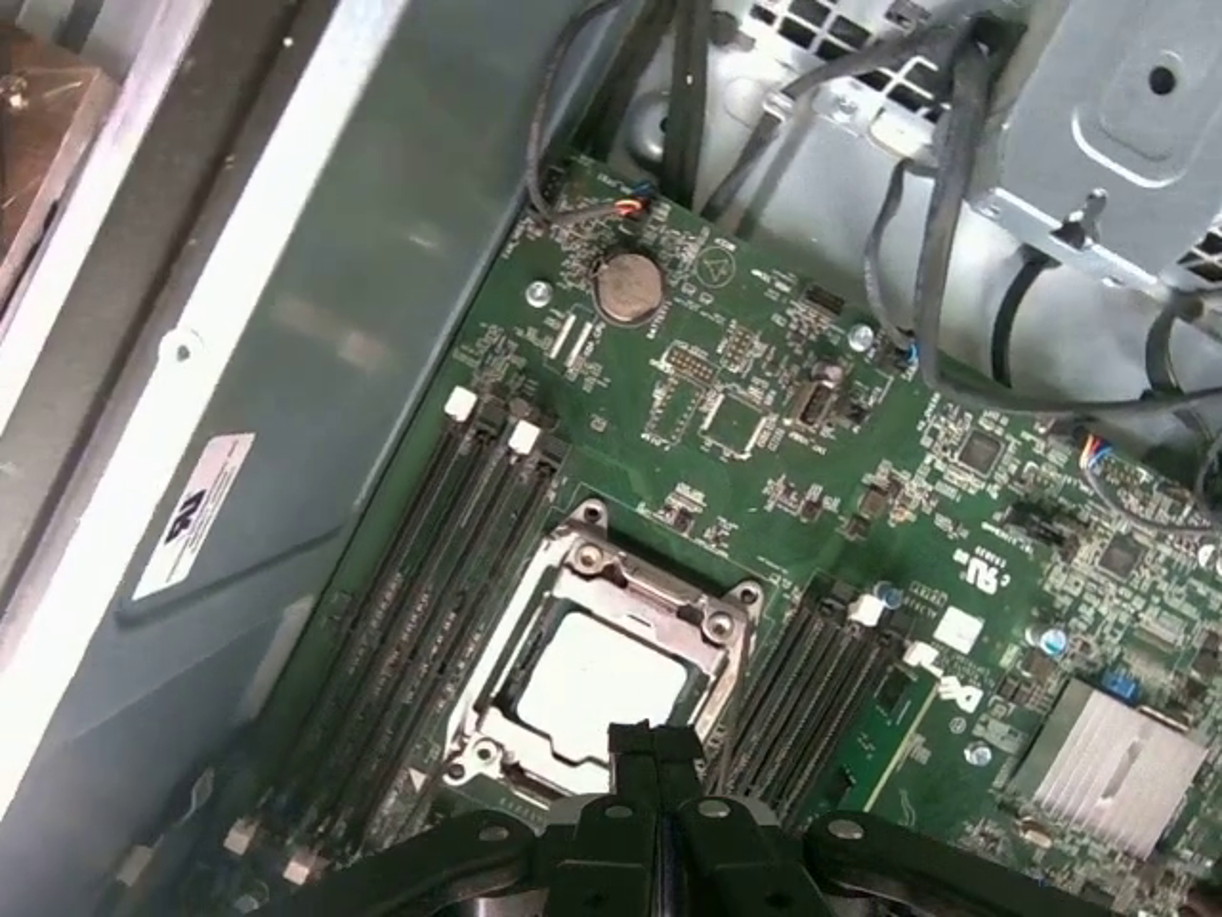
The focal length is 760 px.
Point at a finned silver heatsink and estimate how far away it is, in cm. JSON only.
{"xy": [1104, 768], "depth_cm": 24.0}
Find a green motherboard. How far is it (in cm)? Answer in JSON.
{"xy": [936, 600], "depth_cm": 24.6}
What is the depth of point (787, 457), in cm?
24.2
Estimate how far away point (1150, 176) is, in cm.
15.5
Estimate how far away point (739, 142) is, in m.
0.251
